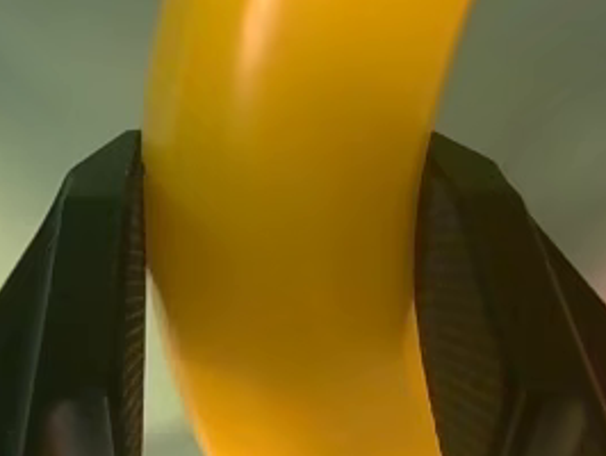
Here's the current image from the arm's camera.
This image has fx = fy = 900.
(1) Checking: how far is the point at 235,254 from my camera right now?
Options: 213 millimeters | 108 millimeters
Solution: 108 millimeters
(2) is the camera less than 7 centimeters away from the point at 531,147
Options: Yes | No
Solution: No
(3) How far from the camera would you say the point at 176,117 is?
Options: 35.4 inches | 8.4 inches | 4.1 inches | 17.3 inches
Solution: 4.1 inches
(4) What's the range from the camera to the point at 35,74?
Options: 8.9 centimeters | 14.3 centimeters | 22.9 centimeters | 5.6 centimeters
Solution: 14.3 centimeters
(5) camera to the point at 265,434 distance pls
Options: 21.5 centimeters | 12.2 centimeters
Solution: 12.2 centimeters
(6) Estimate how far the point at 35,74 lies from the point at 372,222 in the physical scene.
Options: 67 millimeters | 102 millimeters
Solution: 67 millimeters
